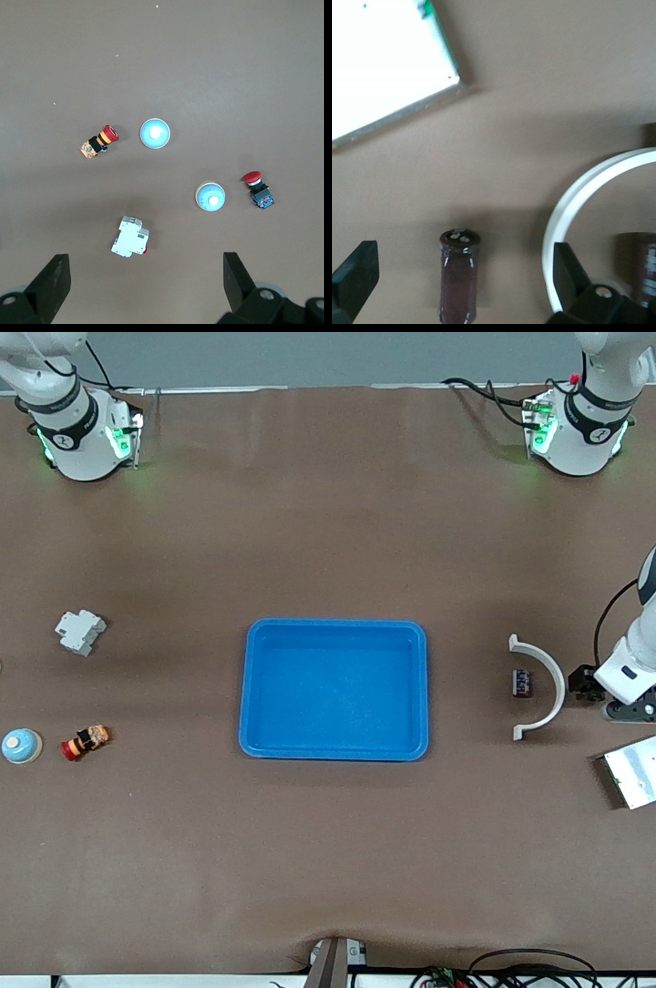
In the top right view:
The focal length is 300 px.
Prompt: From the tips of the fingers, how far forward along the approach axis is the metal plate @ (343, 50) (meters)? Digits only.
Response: 0.03

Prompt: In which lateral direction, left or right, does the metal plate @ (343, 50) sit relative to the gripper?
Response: left

